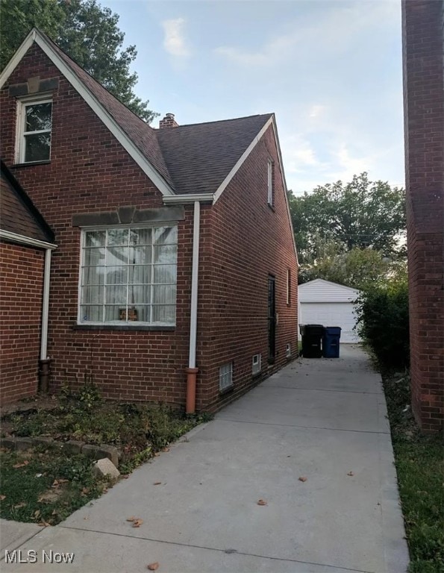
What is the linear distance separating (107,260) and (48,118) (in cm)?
325

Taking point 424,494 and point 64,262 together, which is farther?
point 64,262

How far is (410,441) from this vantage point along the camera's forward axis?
5.27 meters

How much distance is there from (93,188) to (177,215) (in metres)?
1.79

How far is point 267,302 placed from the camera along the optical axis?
1084 centimetres

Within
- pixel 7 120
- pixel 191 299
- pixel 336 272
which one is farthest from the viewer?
pixel 336 272

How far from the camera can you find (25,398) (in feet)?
22.2

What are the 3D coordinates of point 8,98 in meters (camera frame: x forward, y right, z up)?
(8.09, -4.24, 3.74)

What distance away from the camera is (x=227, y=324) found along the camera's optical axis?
7484 mm

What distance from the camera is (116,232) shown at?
7301 mm

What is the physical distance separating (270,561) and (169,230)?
5.19m

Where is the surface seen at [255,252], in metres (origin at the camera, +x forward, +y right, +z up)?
(9.61, 0.79, 0.80)

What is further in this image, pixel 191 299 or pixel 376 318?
pixel 376 318

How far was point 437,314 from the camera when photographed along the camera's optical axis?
543cm

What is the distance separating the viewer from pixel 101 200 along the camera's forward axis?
726cm

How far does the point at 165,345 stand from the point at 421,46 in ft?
19.9

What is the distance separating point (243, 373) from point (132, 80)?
20.7m

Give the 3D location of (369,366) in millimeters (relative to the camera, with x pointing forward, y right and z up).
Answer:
(12883, 4674, -2538)

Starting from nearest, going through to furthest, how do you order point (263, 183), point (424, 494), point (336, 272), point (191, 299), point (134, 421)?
point (424, 494), point (134, 421), point (191, 299), point (263, 183), point (336, 272)

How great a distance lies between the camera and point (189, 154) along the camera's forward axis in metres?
8.79

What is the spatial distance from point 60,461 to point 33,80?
280 inches

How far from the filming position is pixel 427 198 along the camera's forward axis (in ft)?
18.9
